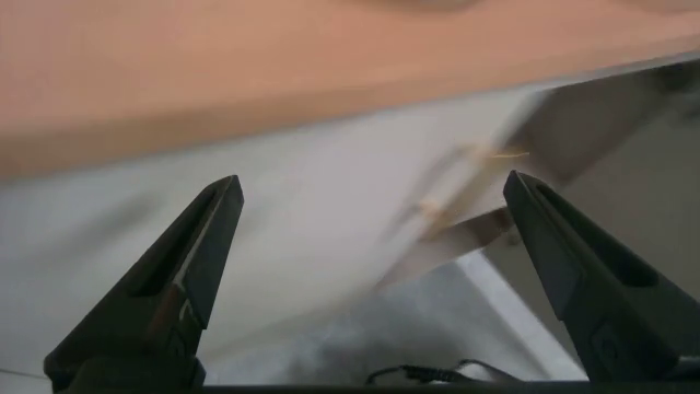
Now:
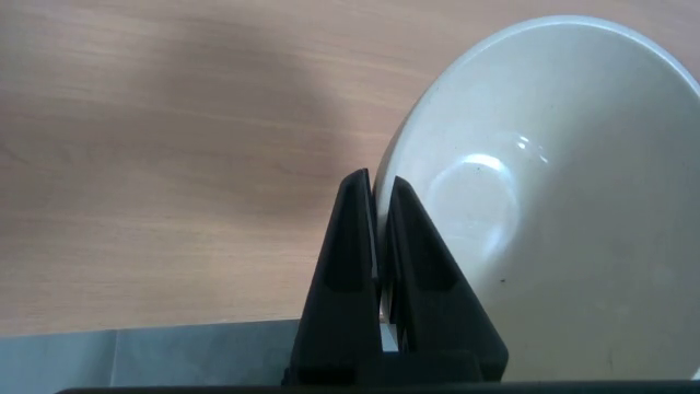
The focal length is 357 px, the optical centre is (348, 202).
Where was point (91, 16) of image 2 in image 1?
out of view
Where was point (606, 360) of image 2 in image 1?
out of view
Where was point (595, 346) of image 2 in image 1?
out of view
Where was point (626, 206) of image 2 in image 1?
out of view
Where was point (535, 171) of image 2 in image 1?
out of view
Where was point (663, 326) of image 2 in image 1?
out of view
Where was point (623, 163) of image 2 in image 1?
out of view
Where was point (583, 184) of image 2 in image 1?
out of view
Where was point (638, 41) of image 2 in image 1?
out of view
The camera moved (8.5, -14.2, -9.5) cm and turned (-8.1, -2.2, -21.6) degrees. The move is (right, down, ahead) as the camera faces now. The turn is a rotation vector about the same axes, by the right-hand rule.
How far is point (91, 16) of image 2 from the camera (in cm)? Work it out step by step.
Same point in image 1: out of view, so can't triangulate
Depth: about 22.7 cm
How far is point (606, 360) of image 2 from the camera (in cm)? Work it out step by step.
Same point in image 1: out of view, so can't triangulate
Depth: about 13.7 cm
